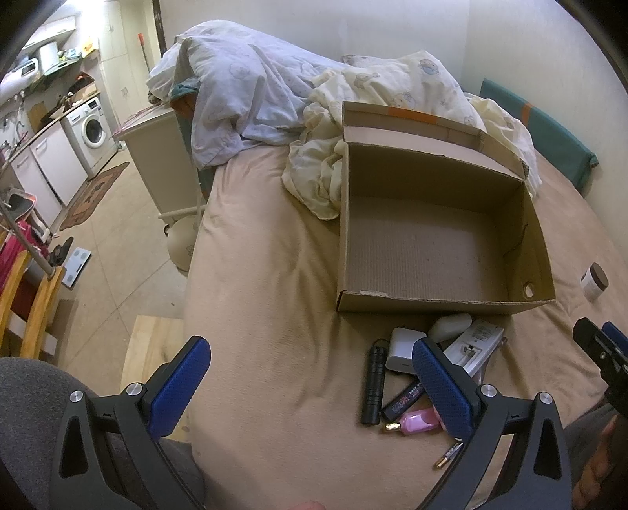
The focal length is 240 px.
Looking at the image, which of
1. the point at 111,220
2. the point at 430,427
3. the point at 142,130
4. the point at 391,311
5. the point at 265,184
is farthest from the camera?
the point at 111,220

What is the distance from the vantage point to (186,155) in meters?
0.667

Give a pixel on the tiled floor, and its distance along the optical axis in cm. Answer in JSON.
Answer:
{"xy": [130, 243], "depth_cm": 101.3}

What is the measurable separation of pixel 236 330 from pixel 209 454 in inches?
6.01

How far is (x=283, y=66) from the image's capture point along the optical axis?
56.2 cm

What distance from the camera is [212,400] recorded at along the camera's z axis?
218 millimetres

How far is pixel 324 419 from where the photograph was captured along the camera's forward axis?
21.0 centimetres

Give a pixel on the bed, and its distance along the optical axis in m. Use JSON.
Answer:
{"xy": [267, 275], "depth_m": 0.315}

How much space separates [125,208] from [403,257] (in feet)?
5.458

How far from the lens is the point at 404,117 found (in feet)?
1.186

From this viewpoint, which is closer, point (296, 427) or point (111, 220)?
point (296, 427)

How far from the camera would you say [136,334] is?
0.583 m

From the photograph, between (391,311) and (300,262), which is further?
(300,262)

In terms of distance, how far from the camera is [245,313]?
0.283 m

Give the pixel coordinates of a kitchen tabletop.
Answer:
(40,132)

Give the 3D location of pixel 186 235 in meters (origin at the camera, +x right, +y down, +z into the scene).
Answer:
(-0.483, -0.123, 0.838)

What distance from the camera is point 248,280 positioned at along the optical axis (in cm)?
31.1

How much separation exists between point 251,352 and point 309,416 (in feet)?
0.314

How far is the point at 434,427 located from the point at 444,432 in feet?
0.069

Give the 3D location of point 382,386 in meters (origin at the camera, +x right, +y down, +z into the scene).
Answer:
(0.075, 0.126, 0.226)
